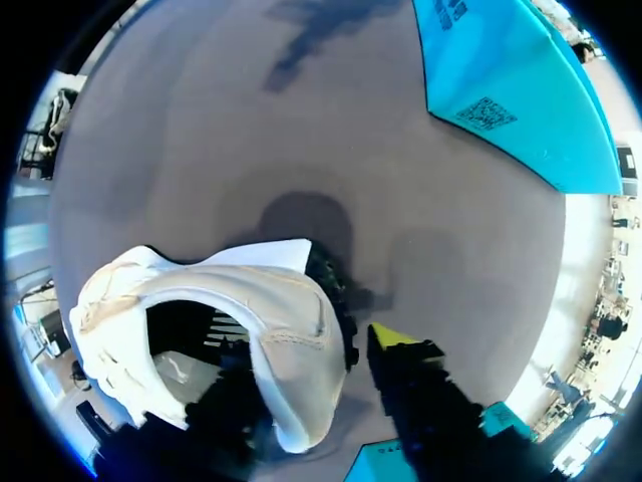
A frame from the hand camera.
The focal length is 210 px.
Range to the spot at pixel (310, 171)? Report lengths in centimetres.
Roughly 14.8 centimetres from the viewpoint.

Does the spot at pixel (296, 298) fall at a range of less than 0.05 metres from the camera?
No.

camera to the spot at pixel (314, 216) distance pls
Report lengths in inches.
Approximately 6.0 inches.

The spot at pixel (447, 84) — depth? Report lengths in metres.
0.116 metres, roughly.

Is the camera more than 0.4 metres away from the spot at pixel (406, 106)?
No.

